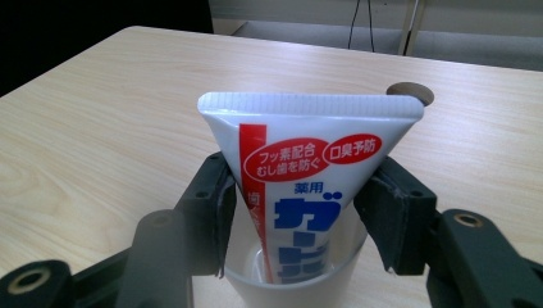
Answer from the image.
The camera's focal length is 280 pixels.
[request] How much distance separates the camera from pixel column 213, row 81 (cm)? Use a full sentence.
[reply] In camera coordinates, pixel column 213, row 81 has a depth of 38.3cm.
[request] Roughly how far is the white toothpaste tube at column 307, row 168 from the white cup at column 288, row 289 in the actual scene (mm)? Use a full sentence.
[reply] Measured in 3D, the distance from the white toothpaste tube at column 307, row 168 to the white cup at column 288, row 289 is 48mm.
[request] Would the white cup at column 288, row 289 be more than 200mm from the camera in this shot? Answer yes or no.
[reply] No.
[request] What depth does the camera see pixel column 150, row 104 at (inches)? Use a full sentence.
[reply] The distance between the lens and pixel column 150, row 104 is 14.3in.
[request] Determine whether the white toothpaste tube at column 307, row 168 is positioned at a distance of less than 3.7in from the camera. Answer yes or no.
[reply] Yes.
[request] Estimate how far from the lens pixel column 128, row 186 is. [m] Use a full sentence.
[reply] The camera sees pixel column 128, row 186 at a depth of 0.267m.
